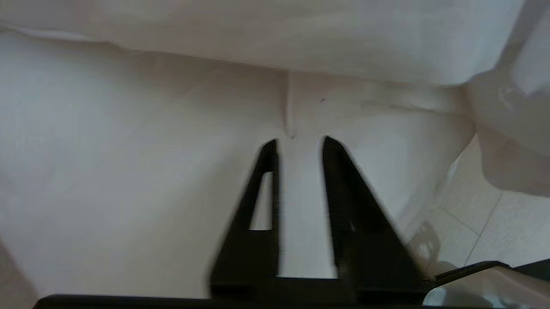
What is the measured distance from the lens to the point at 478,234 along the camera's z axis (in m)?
0.700

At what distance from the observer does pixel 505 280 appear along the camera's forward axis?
0.436 m

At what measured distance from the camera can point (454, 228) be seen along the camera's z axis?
0.702 m

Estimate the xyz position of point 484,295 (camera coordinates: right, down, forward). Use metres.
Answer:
(0.311, 0.208, 0.420)

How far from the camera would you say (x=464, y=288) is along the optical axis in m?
0.423

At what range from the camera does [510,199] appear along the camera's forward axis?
0.736 metres

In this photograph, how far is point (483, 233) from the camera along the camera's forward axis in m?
0.701

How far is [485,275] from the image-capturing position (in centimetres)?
43.6

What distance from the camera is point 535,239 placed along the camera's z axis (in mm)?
705

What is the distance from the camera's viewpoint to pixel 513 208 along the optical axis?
727 millimetres
